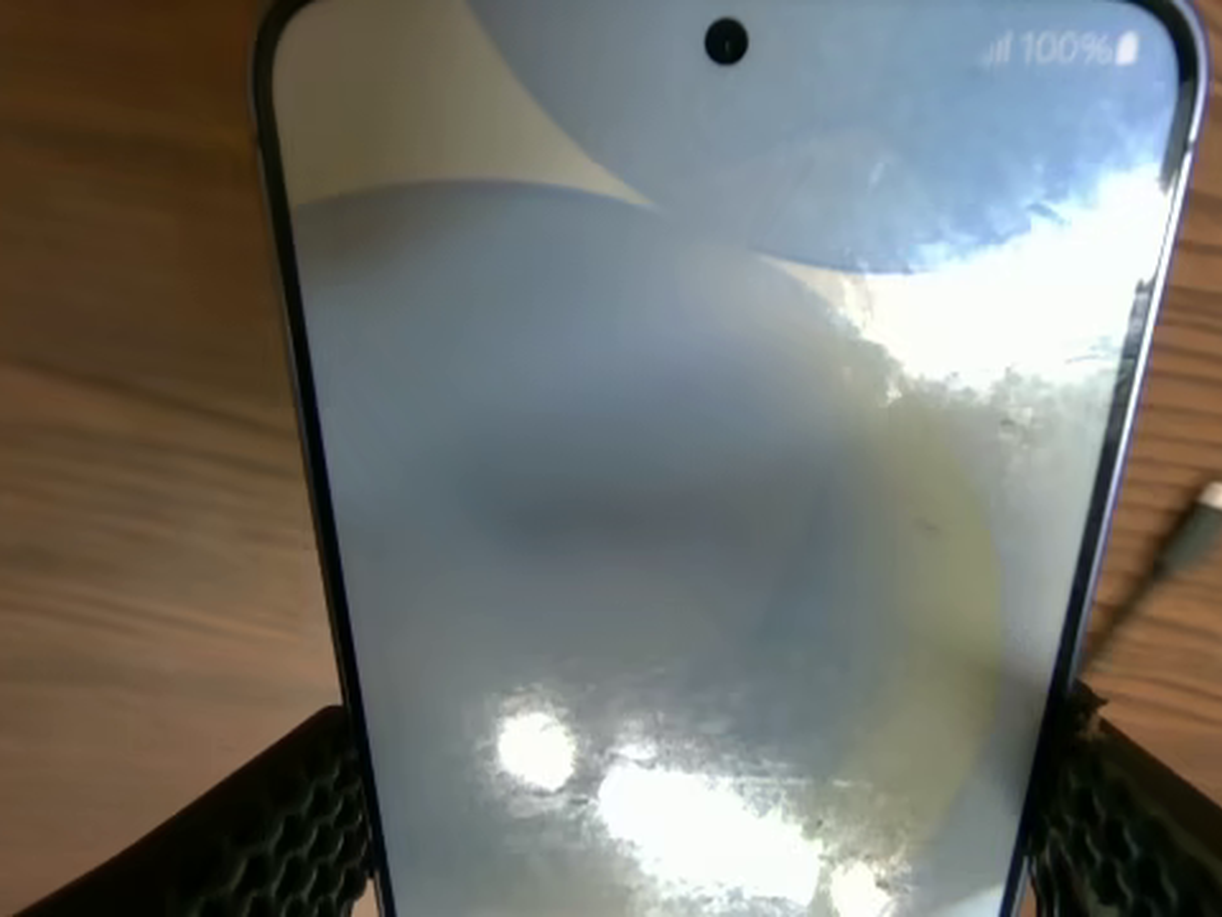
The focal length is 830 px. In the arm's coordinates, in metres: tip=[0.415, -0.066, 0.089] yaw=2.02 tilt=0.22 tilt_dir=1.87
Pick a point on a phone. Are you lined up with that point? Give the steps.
Phone: pixel (724, 253)
Spot straight below the gripper: (658, 753)
Offset right in the image ≈ 0.005 m
Offset up in the image ≈ 0.057 m
Image right, in the arm's axes = (cos(yaw), sin(yaw)) = (cos(2.02), sin(2.02)) = (-0.434, 0.901)
Image up, in the arm's axes = (-sin(yaw), cos(yaw)) = (-0.901, -0.434)
Move = offset right × image right + offset up × image up = 0.005 × (-0.434, 0.901) + 0.057 × (-0.901, -0.434) = (-0.054, -0.020) m
Goal = tip + move = (0.415, -0.066) + (-0.054, -0.020) = (0.361, -0.086) m
Distance to move = √((-0.054)² + (-0.020)²) = 0.058 m
Lined up (within 0.02 m)? 0.058 ≥ 0.02, so no
